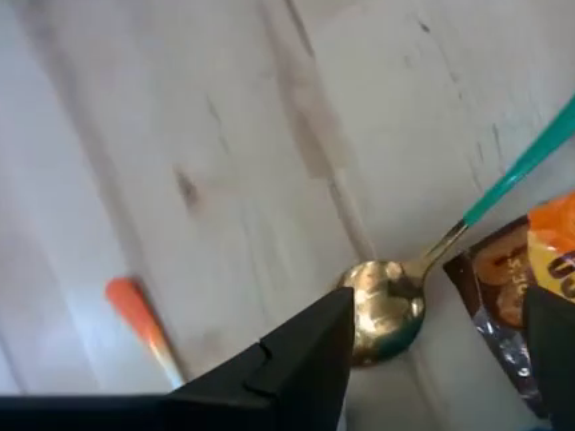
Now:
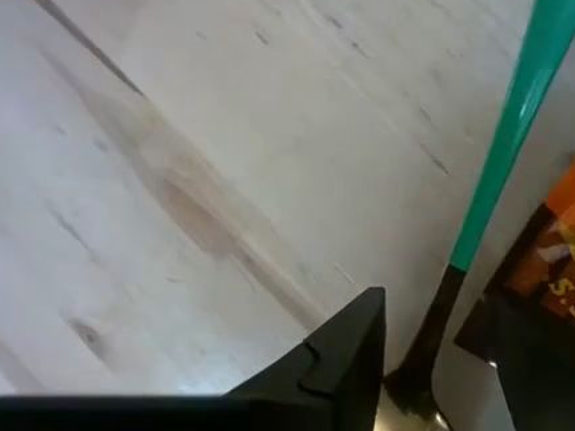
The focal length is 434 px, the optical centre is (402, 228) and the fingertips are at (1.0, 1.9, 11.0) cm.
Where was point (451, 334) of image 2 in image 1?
[443, 260]
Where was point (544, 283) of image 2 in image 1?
[506, 257]
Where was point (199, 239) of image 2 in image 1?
[306, 160]
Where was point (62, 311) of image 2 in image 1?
[175, 166]
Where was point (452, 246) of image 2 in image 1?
[464, 212]
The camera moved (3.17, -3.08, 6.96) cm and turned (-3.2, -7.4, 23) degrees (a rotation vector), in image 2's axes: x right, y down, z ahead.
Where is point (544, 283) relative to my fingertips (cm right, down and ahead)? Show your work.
In image 1: (506, 257)
Lens distortion: small
With the camera's turn undone = (506, 257) rotated by (3.2, 7.4, -23) degrees = (564, 178)
Disparity in y = 178 − 283 = -105 px
Pixels from centre = 178 − 228 = -50 px
Depth = (focal length × move down − pixels from centre × move ahead) ÷ disparity = (434 × (-3.08) − (-50) × 6.96) ÷ (-105) = (-1336.72 − (-348)) ÷ (-105) = -988.72 ÷ (-105) = 9.4 cm
Right of the camera = (x − centre x) × depth ÷ focal length = (544 − 402) × 9.4 ÷ 434 = 3.1 cm
Down from the camera = (y − centre y) × depth ÷ focal length = (283 − 228) × 9.4 ÷ 434 = 1.2 cm
From the fingertips = (right, down, depth) − fingertips = (3.1, 1.2, 9.4) − (1.0, 1.9, 11.0) = (2.1, -0.7, -1.6) cm
Between the fingers? maybe
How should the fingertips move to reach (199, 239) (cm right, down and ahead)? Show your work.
In image 1: (306, 160)
Lens distortion: small
With the camera's turn undone = (306, 160) rotated by (3.2, 7.4, -23) degrees = (338, 169)
Disparity in x = 338 − 199 = 139 px
Pixels from centre = 338 − 402 = -64 px
Depth = (focal length × move right − pixels from centre × move ahead) ÷ disparity = (434 × 3.17 − (-64) × 6.96) ÷ 139 = (1375.78 − (-445.44)) ÷ 139 = 1821.22 ÷ 139 = 13.1 cm
Right of the camera = (x − centre x) × depth ÷ focal length = (199 − 402) × 13.1 ÷ 434 = -6.1 cm
Down from the camera = (y − centre y) × depth ÷ focal length = (239 − 228) × 13.1 ÷ 434 = 0.3 cm
From the fingertips = (right, down, depth) − fingertips = (-6.1, 0.3, 13.1) − (1.0, 1.9, 11.0) = (-7.1, -1.6, 2.1) cm
Between the fingers? no
